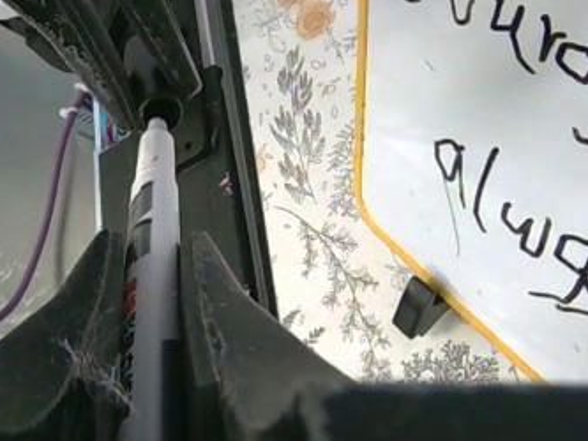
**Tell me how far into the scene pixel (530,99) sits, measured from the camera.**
0.275 m

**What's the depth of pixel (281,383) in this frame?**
0.079 m

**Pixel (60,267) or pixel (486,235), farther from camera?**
pixel (60,267)

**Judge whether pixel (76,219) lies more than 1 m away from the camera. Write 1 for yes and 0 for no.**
0

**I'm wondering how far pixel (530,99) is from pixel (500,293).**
0.097 m

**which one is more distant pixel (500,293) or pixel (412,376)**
pixel (412,376)

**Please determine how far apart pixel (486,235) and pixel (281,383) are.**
0.265 m

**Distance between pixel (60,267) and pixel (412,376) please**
0.304 m

